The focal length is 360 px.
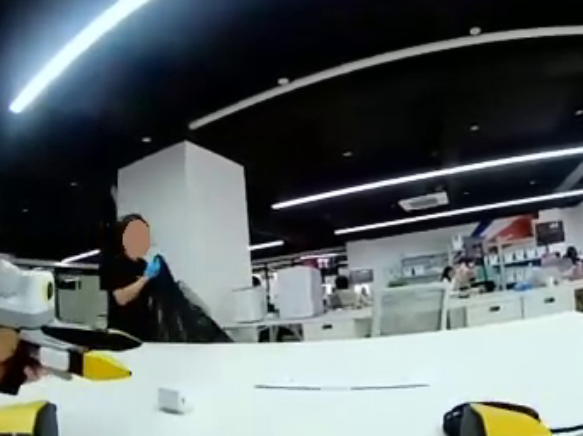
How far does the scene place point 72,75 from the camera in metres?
2.376

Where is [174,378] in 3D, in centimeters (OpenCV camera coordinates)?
(-23.5, 32.7, 65.4)

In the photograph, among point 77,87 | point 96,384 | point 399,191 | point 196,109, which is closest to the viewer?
point 96,384

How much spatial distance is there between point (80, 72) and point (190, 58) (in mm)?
902

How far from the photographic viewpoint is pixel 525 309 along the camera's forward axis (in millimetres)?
1996

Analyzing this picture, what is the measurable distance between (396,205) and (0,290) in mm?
5511

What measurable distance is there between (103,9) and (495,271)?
19.108 ft

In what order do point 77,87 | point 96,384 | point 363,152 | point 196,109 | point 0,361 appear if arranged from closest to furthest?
point 0,361, point 96,384, point 77,87, point 196,109, point 363,152

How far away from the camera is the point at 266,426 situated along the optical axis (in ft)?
1.157

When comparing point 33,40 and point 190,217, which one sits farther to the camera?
point 190,217

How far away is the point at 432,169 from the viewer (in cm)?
487.8

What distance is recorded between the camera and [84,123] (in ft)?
9.803

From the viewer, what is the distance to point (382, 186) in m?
5.075

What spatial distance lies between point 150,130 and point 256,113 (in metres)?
1.067

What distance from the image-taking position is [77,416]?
36.5 centimetres

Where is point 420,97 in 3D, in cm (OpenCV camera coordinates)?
(131.5, -123.4, 336.6)

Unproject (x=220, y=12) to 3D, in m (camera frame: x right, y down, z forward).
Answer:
(-0.450, -1.439, 2.177)

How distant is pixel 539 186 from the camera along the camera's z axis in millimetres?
5400

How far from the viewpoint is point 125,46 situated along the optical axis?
2.273 metres

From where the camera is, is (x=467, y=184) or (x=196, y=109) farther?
(x=467, y=184)

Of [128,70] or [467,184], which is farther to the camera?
[467,184]

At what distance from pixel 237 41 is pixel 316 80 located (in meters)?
0.788

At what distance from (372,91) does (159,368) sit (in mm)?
3133
